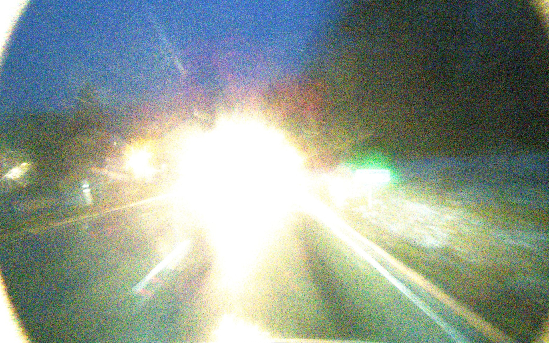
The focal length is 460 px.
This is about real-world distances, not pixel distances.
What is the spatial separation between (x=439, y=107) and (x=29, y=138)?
203 feet

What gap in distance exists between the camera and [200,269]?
7051 millimetres

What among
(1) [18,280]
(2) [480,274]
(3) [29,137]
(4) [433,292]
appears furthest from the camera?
(3) [29,137]

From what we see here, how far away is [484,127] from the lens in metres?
13.7

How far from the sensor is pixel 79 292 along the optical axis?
5733 millimetres

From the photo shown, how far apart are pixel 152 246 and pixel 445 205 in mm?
6616

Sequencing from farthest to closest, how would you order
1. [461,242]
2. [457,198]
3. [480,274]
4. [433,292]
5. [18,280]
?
1. [457,198]
2. [461,242]
3. [480,274]
4. [18,280]
5. [433,292]

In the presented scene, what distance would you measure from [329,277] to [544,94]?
7.89m

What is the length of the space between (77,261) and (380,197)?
34.4 feet

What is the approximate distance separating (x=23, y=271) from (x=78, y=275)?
2.91 ft

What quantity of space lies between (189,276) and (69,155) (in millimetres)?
72424

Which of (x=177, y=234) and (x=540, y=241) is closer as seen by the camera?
(x=540, y=241)

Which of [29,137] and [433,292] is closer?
[433,292]

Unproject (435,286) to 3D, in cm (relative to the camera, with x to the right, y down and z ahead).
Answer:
(200, 143, 590)

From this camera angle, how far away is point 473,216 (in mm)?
8981

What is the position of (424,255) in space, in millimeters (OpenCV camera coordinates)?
(2476, 1413, 7838)

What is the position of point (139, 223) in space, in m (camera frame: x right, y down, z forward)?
(-3.80, 1.41, 12.61)

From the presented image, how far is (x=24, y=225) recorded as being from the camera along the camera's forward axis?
35.6 feet

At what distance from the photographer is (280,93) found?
216 feet

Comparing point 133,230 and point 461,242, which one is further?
point 133,230

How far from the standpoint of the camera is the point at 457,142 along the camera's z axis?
50.6 ft

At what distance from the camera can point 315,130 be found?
2608 inches

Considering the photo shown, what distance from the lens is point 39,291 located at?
569 centimetres
